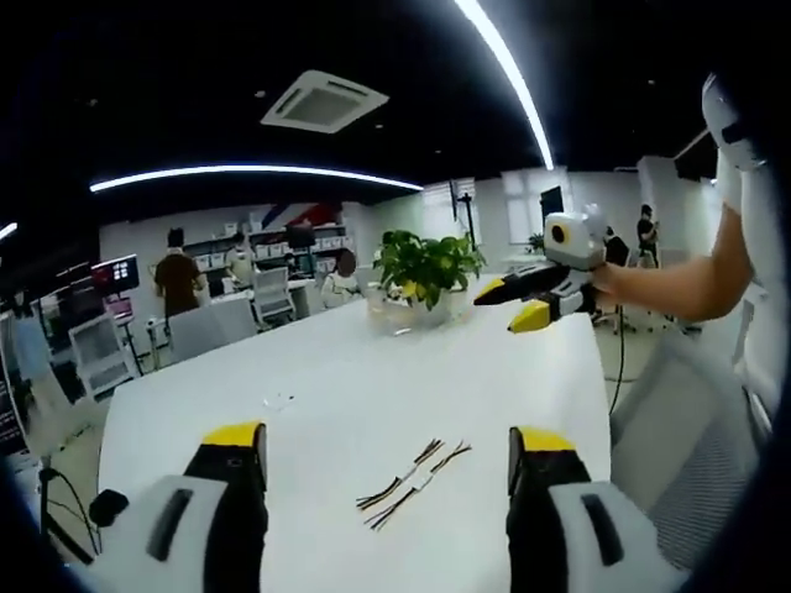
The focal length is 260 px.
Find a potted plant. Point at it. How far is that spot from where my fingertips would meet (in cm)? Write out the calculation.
Where the fingertips would meet: at (387, 408), depth ≈ 12.4 cm
Potted plant: at (429, 268), depth ≈ 81.7 cm
Ahead = object depth − fingertip depth = 81.7 − 12.4 = 69.3 cm
Right of the fingertips ≈ 12.0 cm
Down from the fingertips ≈ -17.3 cm
Distance = √(ahead² + right² + down²) = √(69.3² + 12.0² + (-17.3)²) = 72.4 cm
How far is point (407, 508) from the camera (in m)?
0.235
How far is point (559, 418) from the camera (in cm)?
33.3
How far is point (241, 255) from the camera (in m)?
3.682
